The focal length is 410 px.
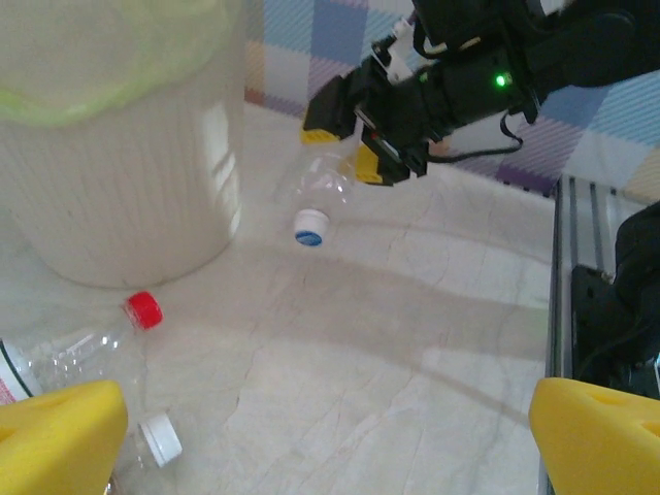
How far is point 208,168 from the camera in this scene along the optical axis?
33.9cm

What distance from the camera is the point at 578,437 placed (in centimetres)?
7.8

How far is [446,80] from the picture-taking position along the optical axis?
0.300 m

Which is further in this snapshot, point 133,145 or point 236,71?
point 236,71

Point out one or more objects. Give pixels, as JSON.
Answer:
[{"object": "red-capped clear bottle", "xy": [62, 356]}]

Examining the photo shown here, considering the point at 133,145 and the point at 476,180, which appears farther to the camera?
the point at 476,180

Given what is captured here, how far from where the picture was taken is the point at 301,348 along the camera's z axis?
366 mm

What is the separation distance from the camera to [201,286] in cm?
40.3

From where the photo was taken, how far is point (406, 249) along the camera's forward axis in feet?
1.542

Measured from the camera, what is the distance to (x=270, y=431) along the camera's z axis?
311 millimetres

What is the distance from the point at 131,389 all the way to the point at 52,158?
18.4cm

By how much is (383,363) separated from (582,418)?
0.294m

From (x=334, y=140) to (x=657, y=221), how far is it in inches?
10.65

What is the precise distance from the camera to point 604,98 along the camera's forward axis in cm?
54.3

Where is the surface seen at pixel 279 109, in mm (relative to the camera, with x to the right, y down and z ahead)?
(-83, -262, 762)

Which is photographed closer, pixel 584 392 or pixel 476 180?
pixel 584 392

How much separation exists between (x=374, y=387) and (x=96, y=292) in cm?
27.6

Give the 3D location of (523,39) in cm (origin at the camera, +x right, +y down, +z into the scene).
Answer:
(12.9, -13.6, 26.0)
